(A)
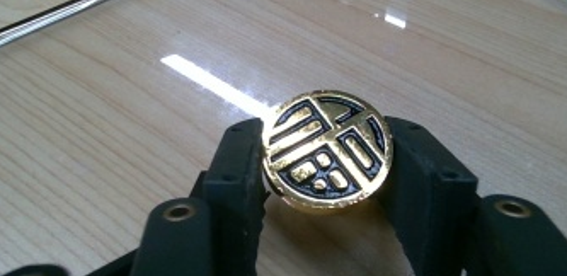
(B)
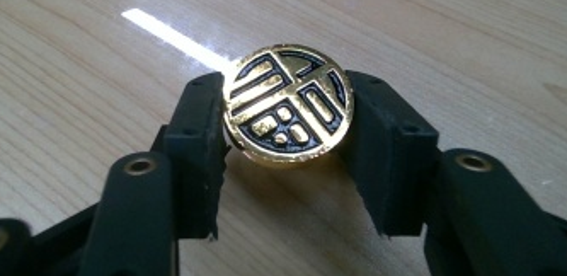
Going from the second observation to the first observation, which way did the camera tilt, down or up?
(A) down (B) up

(B) up

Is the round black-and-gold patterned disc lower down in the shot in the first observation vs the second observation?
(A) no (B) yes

(B) yes

